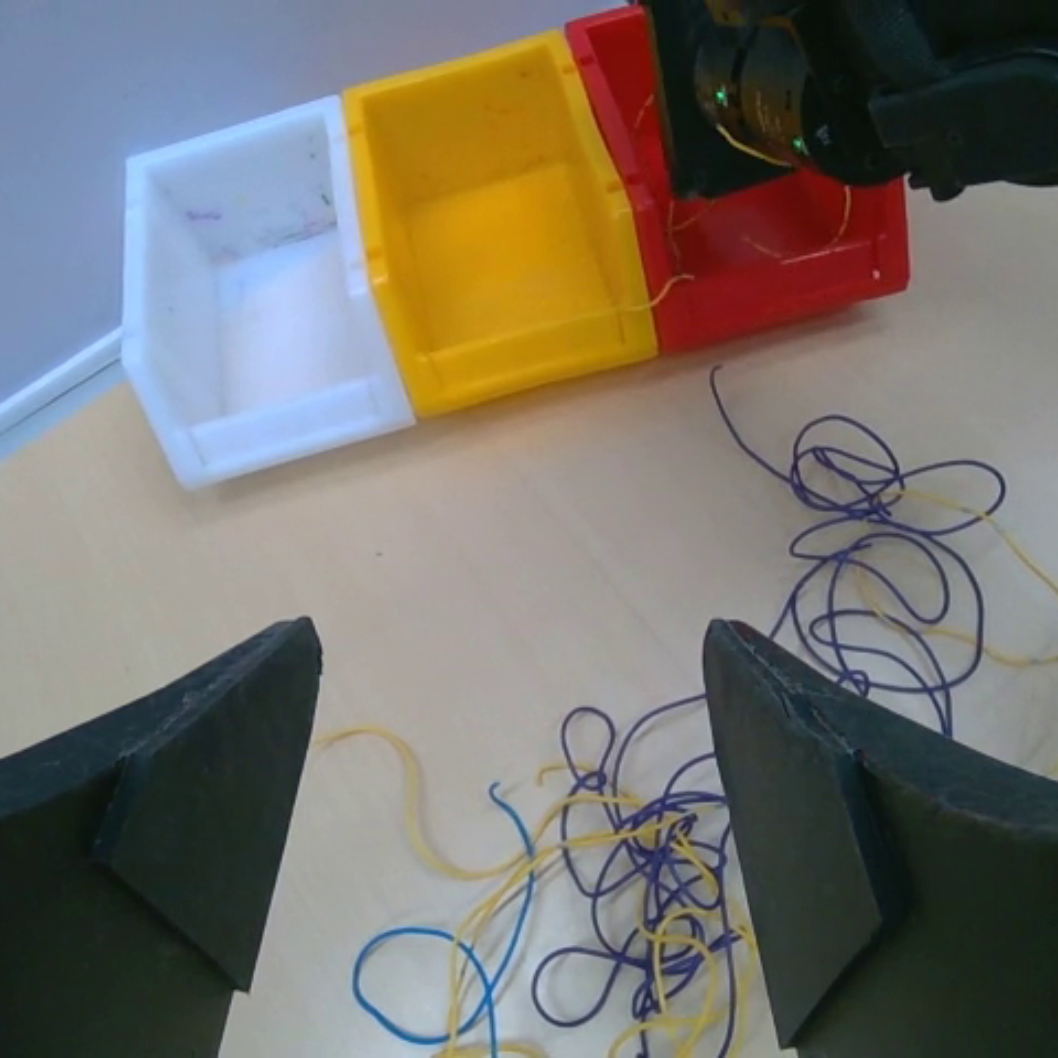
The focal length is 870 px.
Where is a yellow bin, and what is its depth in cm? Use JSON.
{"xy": [494, 203], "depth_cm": 50.2}
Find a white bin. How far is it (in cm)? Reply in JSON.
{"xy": [258, 358], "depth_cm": 48.4}
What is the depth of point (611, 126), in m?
0.405
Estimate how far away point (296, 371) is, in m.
0.475
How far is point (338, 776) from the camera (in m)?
0.377
